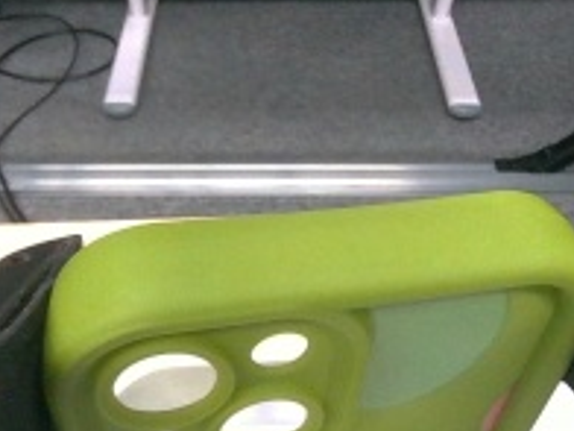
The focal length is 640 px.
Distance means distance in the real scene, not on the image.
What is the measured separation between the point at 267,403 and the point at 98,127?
1334 millimetres

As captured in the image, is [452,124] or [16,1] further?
[16,1]

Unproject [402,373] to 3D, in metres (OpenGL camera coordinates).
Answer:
(0.015, -0.021, -0.085)

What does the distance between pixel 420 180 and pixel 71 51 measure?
2.823 ft

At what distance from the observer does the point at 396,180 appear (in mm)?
1285

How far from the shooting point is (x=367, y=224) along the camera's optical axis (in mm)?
78

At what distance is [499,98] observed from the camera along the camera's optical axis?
147.2 cm

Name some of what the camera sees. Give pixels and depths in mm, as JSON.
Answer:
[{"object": "green phone case", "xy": [329, 376], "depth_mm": 83}]

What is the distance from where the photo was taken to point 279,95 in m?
1.44

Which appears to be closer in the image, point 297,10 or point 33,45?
point 33,45

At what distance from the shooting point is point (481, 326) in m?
0.08

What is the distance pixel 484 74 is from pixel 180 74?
71.1 centimetres

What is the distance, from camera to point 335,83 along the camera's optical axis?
1473 millimetres

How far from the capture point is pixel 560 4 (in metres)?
1.72

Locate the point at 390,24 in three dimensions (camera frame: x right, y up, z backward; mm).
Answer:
(258, 475, -1621)

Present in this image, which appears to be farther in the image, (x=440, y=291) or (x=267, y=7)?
(x=267, y=7)

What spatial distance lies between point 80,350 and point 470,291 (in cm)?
4.6

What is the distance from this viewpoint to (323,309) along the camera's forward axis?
0.07 metres
